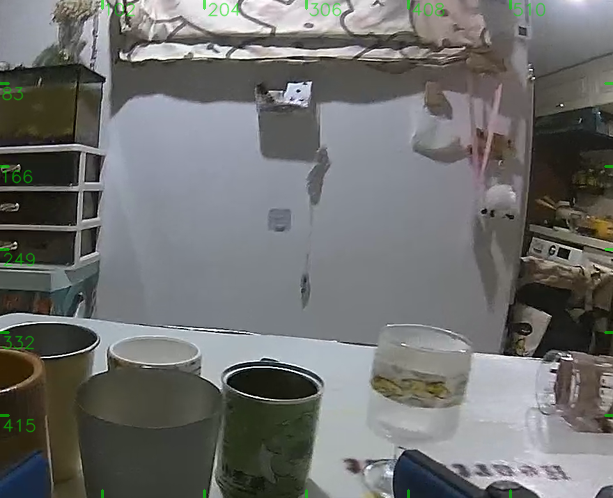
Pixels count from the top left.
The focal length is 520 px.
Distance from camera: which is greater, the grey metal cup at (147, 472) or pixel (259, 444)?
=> pixel (259, 444)
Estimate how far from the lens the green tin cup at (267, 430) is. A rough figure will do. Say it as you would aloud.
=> three hundred twenty-five millimetres
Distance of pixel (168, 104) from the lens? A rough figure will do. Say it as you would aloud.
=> one thousand two hundred forty-eight millimetres
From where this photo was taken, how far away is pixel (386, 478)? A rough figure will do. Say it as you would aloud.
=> three hundred seventy-two millimetres
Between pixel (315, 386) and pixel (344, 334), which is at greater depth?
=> pixel (344, 334)
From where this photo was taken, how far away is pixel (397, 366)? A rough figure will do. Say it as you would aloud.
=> three hundred forty-four millimetres
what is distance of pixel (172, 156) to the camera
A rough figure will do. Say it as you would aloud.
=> one thousand two hundred sixty-eight millimetres
